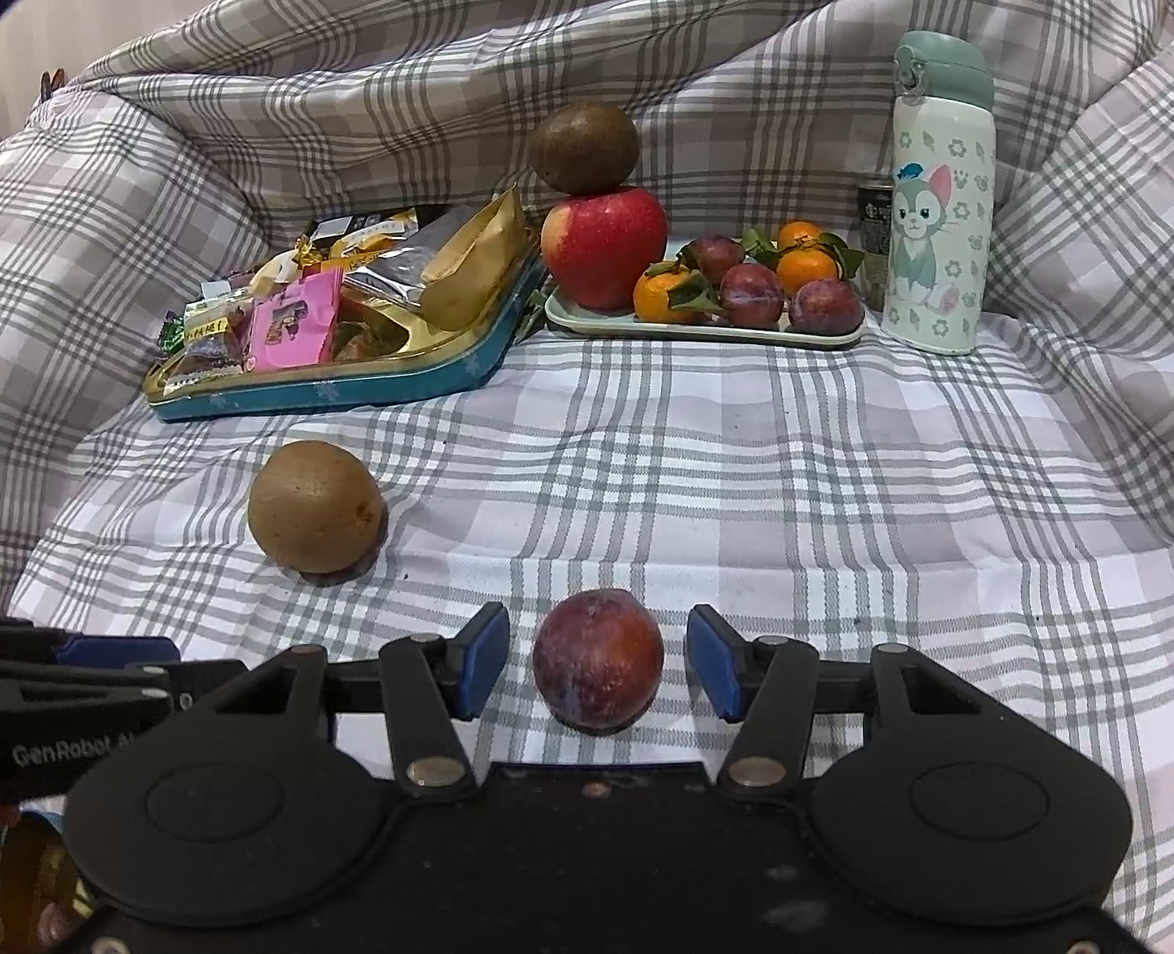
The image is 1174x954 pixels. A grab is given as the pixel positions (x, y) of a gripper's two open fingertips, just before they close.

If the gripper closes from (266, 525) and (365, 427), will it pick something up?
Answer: No

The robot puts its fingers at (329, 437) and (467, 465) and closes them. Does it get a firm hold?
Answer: No

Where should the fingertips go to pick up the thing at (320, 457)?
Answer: [[252, 579], [395, 474]]

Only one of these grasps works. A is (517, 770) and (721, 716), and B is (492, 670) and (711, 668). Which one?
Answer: B

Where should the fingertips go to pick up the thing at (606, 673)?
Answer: [[504, 693], [695, 647]]

